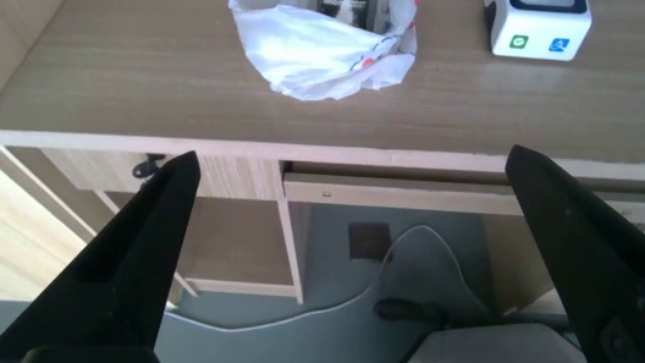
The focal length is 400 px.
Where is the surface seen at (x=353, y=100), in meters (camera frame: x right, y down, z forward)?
(0.035, -0.088, 0.447)

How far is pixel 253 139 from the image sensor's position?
16.28 inches

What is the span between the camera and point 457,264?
3.504 feet

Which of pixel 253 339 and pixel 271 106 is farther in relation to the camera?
pixel 253 339

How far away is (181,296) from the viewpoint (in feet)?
3.39

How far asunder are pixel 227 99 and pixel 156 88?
8.5 cm

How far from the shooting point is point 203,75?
1.529ft

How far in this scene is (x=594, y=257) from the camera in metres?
0.09

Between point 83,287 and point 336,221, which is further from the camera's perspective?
point 336,221

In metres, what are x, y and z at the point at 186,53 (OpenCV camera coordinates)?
(-0.164, -0.154, 0.486)

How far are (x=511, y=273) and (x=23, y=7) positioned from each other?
1027 mm

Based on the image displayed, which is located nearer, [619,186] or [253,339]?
[619,186]

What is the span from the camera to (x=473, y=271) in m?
1.06

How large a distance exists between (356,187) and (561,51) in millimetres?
287

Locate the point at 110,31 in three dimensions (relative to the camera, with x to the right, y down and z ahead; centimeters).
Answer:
(-26.9, -19.1, 50.9)

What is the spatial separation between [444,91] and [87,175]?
452 mm

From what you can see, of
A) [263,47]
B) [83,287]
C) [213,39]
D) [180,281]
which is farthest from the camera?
[180,281]

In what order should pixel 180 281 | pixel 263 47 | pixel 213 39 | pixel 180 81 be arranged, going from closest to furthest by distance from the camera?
pixel 263 47 → pixel 180 81 → pixel 213 39 → pixel 180 281

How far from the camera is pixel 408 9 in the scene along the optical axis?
443 millimetres

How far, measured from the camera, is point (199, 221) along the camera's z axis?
3.296 ft

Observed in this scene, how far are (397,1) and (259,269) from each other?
2.279 ft

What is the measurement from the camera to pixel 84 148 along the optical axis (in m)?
0.43

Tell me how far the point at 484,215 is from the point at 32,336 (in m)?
1.21
